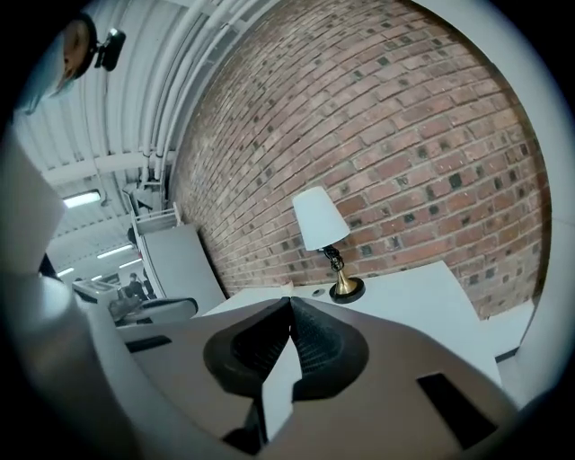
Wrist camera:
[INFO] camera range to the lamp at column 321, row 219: 0.38 metres
